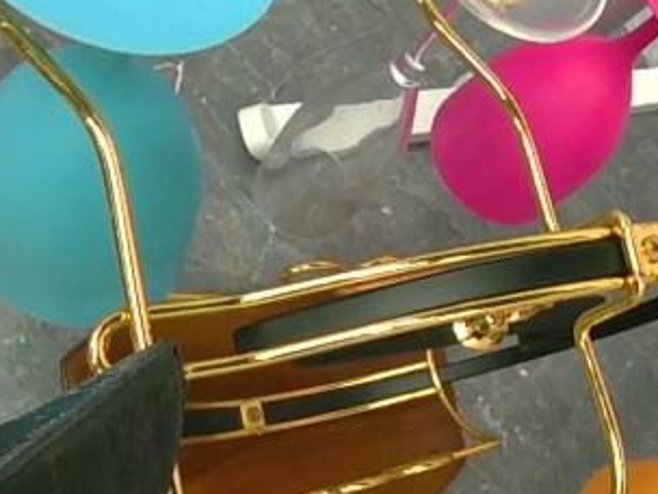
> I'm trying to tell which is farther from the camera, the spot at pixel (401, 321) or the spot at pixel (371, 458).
spot at pixel (371, 458)
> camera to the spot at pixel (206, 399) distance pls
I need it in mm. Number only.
446
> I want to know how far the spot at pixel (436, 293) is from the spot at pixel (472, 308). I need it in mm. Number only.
10
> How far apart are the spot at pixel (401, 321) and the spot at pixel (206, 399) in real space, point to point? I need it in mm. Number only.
253
